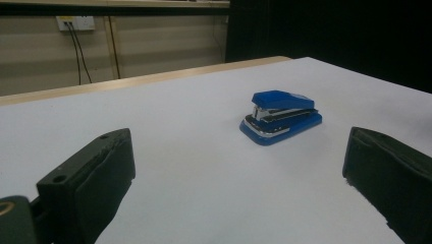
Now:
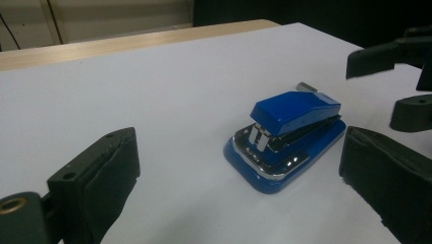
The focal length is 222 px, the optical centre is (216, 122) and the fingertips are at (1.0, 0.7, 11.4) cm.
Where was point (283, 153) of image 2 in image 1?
[273, 124]
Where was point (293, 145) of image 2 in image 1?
[280, 121]
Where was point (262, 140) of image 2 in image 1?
[258, 114]
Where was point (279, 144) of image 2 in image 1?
[270, 118]
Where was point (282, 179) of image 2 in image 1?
[271, 137]
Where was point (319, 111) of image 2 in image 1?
[294, 101]
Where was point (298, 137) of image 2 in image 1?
[283, 117]
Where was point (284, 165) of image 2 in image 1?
[272, 129]
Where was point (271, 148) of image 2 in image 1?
[264, 120]
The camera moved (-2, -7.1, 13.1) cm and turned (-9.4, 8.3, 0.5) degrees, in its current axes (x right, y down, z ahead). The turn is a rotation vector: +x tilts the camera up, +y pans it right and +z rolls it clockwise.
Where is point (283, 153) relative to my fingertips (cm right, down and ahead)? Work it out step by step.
Same point in image 1: (273, 124)
Lens distortion: small
Corrected for the turn = (273, 124) rotated by (9.4, -8.3, -0.5) degrees = (240, 87)
Shift in y = 87 - 153 = -66 px
Pixels from centre = 87 - 122 = -35 px
Depth = (focal length * move down - pixels from centre * move ahead) / shift = (222 * (-7.1) - (-35) * 13.1) / (-66) = (-1576.2 - (-458.5)) / (-66) = -1117.7 / (-66) = 16.9 cm
Right of the camera = (x - centre x) * depth / focal length = (283 - 216) * 16.9 / 222 = 5.1 cm
Down from the camera = (y - centre y) * depth / focal length = (153 - 122) * 16.9 / 222 = 2.4 cm
Offset = (right, down, depth) - fingertips = (5.1, 2.4, 16.9) - (1.0, 0.7, 11.4) = (4.1, 1.7, 5.5) cm
If I closed now, would that point be between the fingertips? no
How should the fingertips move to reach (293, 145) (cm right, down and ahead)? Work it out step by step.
Same point in image 1: (280, 121)
Lens distortion: small
Corrected for the turn = (280, 121) rotated by (9.4, -8.3, -0.5) degrees = (247, 84)
Shift in y = 84 - 145 = -61 px
Pixels from centre = 84 - 122 = -38 px
Depth = (focal length * move down - pixels from centre * move ahead) / shift = (222 * (-7.1) - (-38) * 13.1) / (-61) = (-1576.2 - (-497.8)) / (-61) = -1078.4 / (-61) = 17.7 cm
Right of the camera = (x - centre x) * depth / focal length = (293 - 216) * 17.7 / 222 = 6.1 cm
Down from the camera = (y - centre y) * depth / focal length = (145 - 122) * 17.7 / 222 = 1.8 cm
Offset = (right, down, depth) - fingertips = (6.1, 1.8, 17.7) - (1.0, 0.7, 11.4) = (5.1, 1.1, 6.3) cm
If I closed now, would that point be between the fingertips? no
